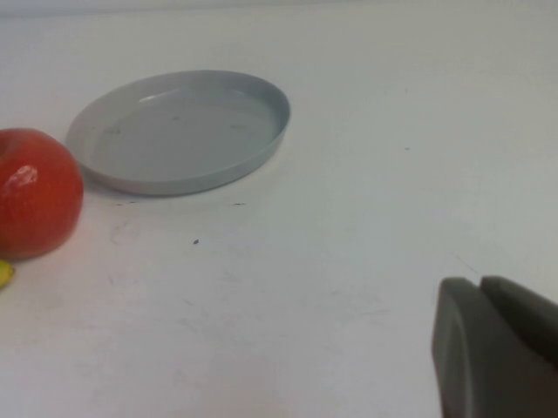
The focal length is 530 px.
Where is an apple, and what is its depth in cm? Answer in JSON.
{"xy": [41, 183], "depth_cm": 31.5}
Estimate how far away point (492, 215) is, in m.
0.349
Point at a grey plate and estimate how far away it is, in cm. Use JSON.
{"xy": [188, 131], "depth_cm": 45.3}
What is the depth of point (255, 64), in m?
0.568
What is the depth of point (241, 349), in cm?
27.5
